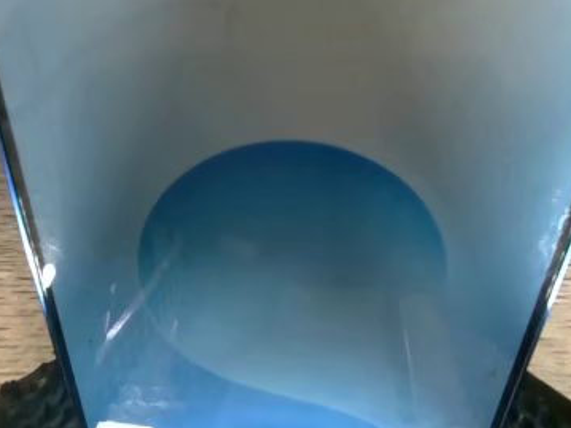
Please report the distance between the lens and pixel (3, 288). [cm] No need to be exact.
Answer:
Close to 12 cm.
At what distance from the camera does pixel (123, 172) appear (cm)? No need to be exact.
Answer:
Pixel (123, 172) sits about 7 cm away.
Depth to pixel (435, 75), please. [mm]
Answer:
About 58 mm.
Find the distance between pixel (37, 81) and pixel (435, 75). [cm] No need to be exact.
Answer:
Straight line: 5 cm.
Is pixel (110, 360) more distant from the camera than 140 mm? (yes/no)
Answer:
No.
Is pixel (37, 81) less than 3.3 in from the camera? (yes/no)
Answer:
Yes.
